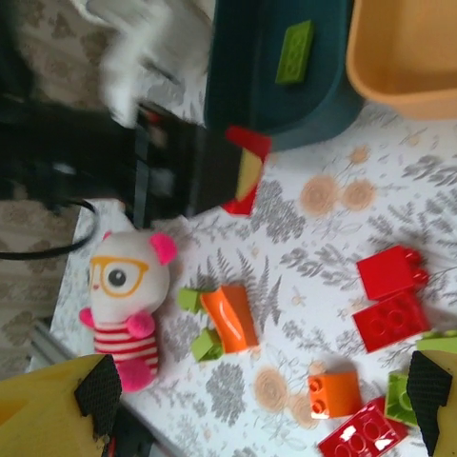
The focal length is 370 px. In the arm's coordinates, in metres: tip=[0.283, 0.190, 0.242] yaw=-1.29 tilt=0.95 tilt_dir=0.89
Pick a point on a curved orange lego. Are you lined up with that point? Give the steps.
Curved orange lego: at (226, 305)
Going straight down, the gripper lands at: (453, 346)
Gap right in the image ≈ -0.206 m
Gap up in the image ≈ 0.042 m
Image right, in the arm's axes = (cos(yaw), sin(yaw)) = (cos(-1.29), sin(-1.29)) = (0.277, -0.961)
Image up, in the arm's axes = (-sin(yaw), cos(yaw)) = (0.961, 0.277)
Move = gap right × image right + gap up × image up = -0.206 × (0.277, -0.961) + 0.042 × (0.961, 0.277) = (-0.017, 0.210) m
Target = tip + move = (0.283, 0.190) + (-0.017, 0.210) = (0.266, 0.400) m
Length of the move = √((-0.017)² + 0.210²) = 0.211 m
Lined up (within 0.02 m)? 0.211 ≥ 0.02, so no
